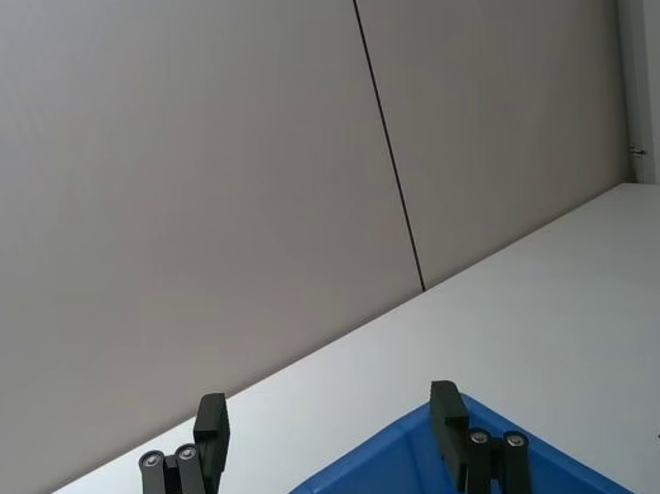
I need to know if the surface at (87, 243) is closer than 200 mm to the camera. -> nope
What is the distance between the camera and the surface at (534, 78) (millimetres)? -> about 689 mm
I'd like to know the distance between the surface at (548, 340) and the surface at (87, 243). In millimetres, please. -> about 454 mm
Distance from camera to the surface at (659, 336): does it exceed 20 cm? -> yep
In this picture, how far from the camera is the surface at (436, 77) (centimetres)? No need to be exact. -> about 61 cm
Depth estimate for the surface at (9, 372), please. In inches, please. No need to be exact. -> about 17 in
